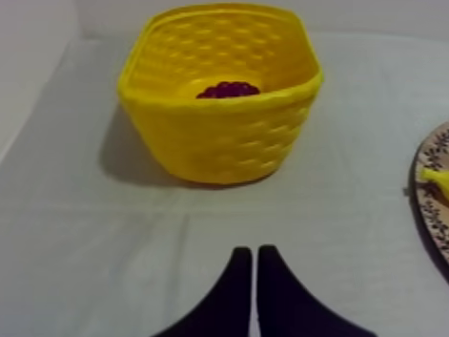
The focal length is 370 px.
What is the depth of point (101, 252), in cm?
32.7
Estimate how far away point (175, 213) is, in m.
0.36
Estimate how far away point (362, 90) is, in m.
0.51
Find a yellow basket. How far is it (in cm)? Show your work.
Position in the image: (217, 140)
Opposite edges: (119, 94), (316, 94)
Span in the image = 316 - 119 = 197 px
Actual span ≈ 17.4 cm
Distance from the camera = focal length * actual span / span in the image = 370 * 17.4 / 197 = 32.7 cm
